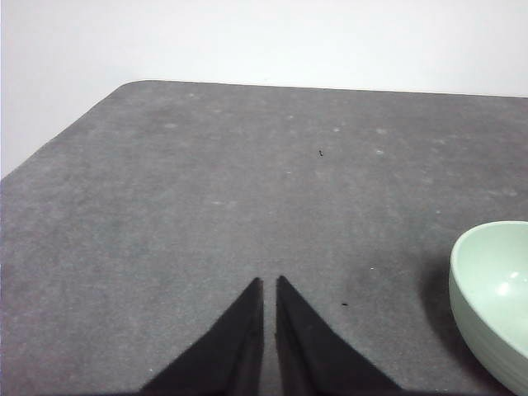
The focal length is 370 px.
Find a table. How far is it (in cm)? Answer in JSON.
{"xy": [124, 87], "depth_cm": 67.6}
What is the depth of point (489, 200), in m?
0.392
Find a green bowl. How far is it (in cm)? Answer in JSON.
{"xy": [495, 297], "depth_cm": 27.4}
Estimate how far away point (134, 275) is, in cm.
28.6
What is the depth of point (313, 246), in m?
0.320
